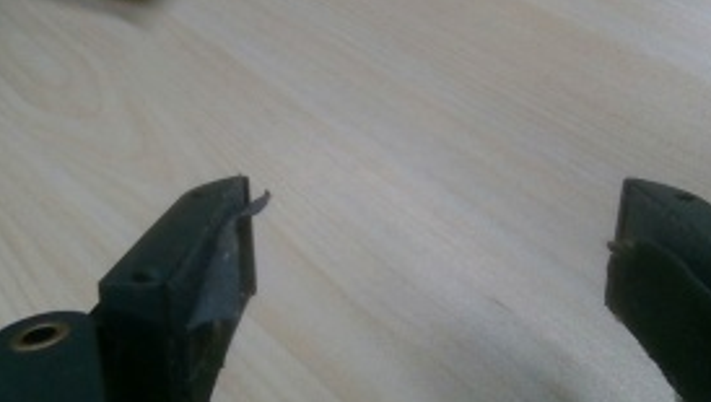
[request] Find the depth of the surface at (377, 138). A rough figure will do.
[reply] 18cm.
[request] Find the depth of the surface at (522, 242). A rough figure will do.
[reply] 15cm.
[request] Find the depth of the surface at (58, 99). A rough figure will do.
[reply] 21cm.
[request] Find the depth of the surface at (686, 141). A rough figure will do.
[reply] 16cm.
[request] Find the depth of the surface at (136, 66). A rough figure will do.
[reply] 21cm.
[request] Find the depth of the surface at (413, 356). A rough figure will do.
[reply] 14cm.
